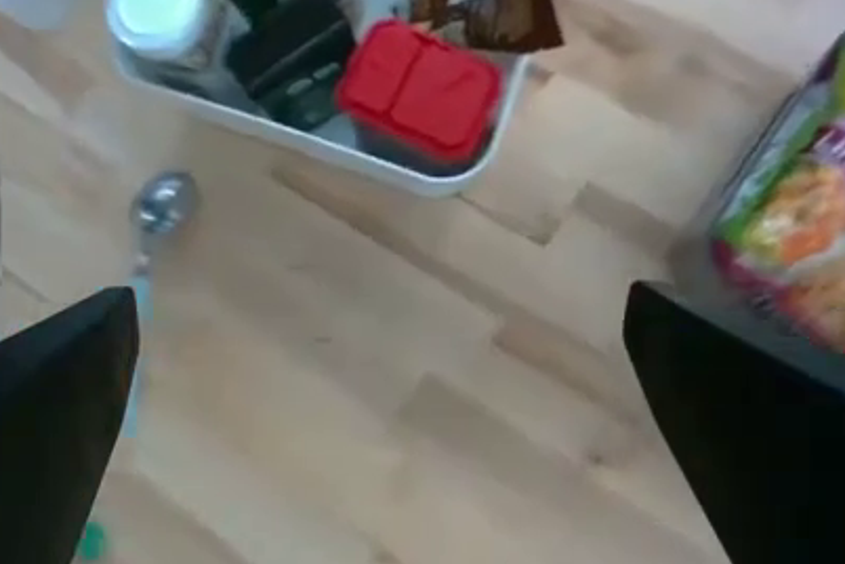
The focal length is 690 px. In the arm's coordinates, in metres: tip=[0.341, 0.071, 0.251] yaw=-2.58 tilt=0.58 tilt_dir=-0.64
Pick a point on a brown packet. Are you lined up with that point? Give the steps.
Brown packet: at (480, 1)
Where the gripper would land: (468, 329)
Offset right in the picture: about 0.013 m
Offset up in the picture: about 0.152 m
Picture right, in the arm's axes = (cos(yaw), sin(yaw)) = (cos(-2.58), sin(-2.58)) = (-0.846, -0.533)
Picture up, in the arm's axes = (-sin(yaw), cos(yaw)) = (0.533, -0.846)
Move = offset right * picture right + offset up * picture up = 0.013 * (-0.846, -0.533) + 0.152 * (0.533, -0.846) = (0.070, -0.136) m
Goal = tip + move = (0.341, 0.071) + (0.070, -0.136) = (0.411, -0.065) m
Distance to move = sqrt(0.070^2 + (-0.136)^2) = 0.153 m
Lined up (within 0.02 m)? 0.153 >= 0.02, so no
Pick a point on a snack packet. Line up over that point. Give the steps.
Snack packet: at (839, 207)
Where the gripper would land: (468, 329)
Offset right in the picture: about 0.146 m
Offset up in the picture: about 0.045 m
Picture right, in the arm's axes = (cos(yaw), sin(yaw)) = (cos(-2.58), sin(-2.58)) = (-0.846, -0.533)
Picture up, in the arm's axes = (-sin(yaw), cos(yaw)) = (0.533, -0.846)
Move = offset right * picture right + offset up * picture up = 0.146 * (-0.846, -0.533) + 0.045 * (0.533, -0.846) = (-0.100, -0.116) m
Goal = tip + move = (0.341, 0.071) + (-0.100, -0.116) = (0.241, -0.045) m
Distance to move = sqrt((-0.100)^2 + (-0.116)^2) = 0.153 m
Lined up before moving (within 0.02 m)? 0.153 >= 0.02, so no
